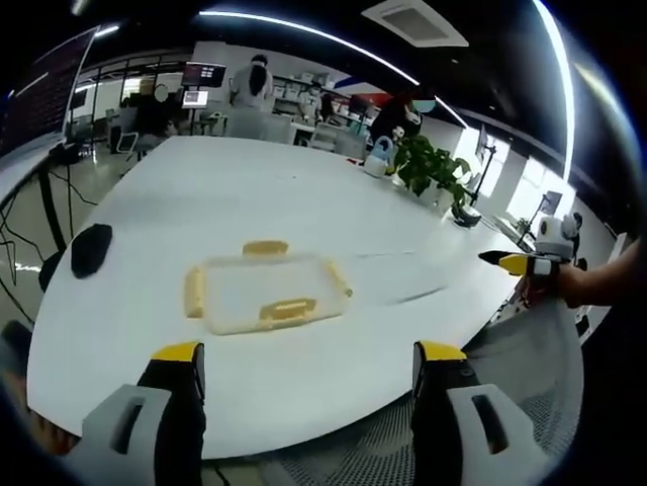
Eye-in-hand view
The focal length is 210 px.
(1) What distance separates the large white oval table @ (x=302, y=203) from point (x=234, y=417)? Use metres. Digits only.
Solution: 0.436
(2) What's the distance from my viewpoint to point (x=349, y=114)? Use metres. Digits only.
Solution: 4.193
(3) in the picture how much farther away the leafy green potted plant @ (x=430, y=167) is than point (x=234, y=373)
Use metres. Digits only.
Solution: 0.570
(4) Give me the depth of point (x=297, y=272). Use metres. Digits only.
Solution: 0.293
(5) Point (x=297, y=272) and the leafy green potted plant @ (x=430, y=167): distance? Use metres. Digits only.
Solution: 0.730
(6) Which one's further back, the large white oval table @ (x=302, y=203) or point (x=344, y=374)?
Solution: large white oval table @ (x=302, y=203)
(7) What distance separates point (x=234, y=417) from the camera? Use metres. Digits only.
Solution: 0.122
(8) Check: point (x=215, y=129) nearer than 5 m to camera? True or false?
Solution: True.
